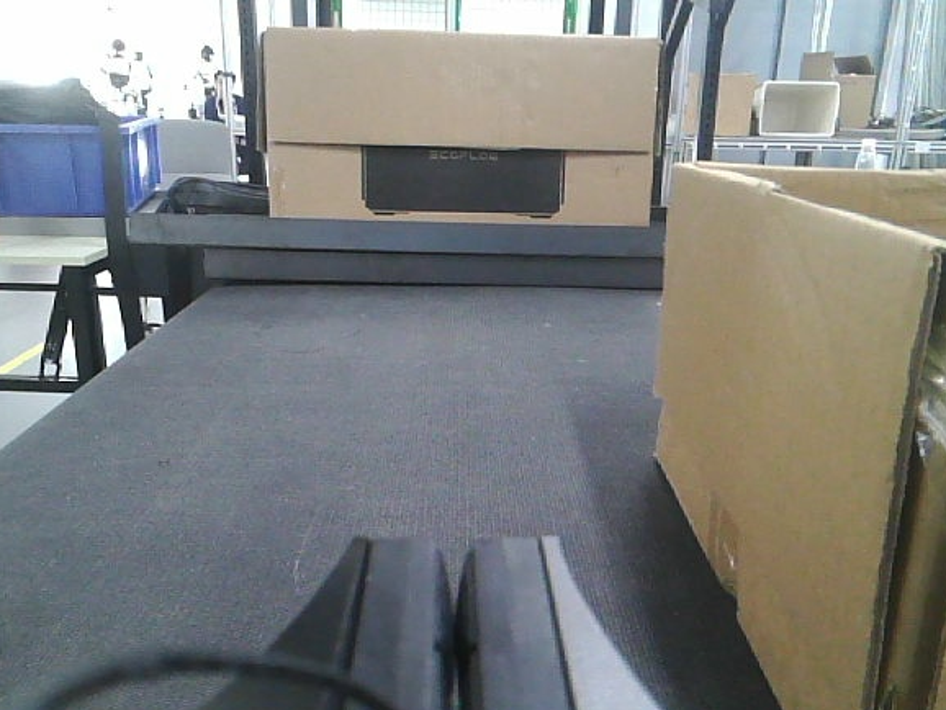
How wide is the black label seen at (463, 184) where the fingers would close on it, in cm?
7.2 centimeters.

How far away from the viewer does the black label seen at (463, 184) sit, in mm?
965 millimeters.

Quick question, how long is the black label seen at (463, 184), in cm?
23.7 centimeters.

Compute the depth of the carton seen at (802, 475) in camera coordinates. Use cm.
28.9 centimeters.

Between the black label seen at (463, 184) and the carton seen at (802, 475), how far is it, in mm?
728 millimeters.

